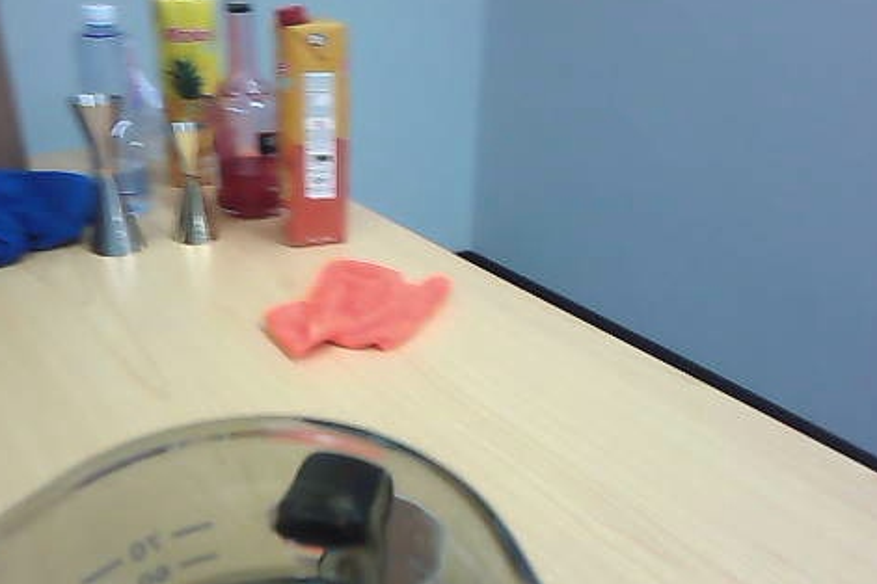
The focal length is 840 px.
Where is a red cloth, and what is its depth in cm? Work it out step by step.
Location: (358, 307)
Opposite edges: (268, 314), (445, 296)
Apparent size = sqrt((445 - 268)^2 + (314 - 296)^2) = 178 px
Real size ≈ 17.0 cm
Distance = focal length * real size / apparent size = 840 * 17.0 / 178 = 80.2 cm
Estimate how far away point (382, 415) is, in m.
0.644
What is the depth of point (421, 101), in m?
2.416
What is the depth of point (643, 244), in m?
2.043
